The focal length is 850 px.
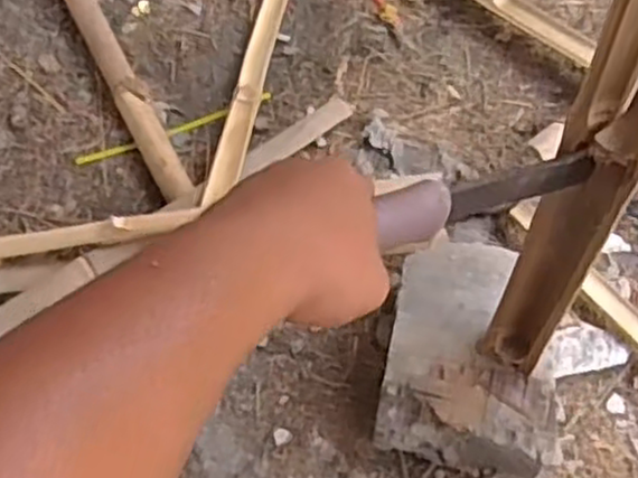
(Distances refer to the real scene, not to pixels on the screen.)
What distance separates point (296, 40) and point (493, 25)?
0.252 metres

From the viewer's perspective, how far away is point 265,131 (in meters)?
0.983

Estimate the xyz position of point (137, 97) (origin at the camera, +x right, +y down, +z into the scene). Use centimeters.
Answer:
(-20.6, -16.1, 96.3)

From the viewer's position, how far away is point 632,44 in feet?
1.538

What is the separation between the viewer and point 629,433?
0.809 meters

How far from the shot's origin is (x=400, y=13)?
1.062 metres

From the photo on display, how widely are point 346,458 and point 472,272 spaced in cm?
21.1

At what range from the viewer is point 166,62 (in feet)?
3.407

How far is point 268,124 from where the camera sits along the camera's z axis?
98.6cm

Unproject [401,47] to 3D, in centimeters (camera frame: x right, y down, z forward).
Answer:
(10.2, -23.7, 103.7)

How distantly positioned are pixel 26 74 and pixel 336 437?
0.569m

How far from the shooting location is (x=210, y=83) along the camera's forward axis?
1027 mm

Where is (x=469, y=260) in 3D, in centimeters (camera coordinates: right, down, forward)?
(14.3, 2.0, 80.1)

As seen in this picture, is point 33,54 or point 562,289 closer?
point 562,289

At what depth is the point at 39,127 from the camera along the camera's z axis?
38.64 inches

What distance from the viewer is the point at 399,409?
73.6cm

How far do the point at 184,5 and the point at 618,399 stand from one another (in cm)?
70.0

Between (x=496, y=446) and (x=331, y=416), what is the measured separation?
0.602ft

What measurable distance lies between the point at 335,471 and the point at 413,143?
382 millimetres
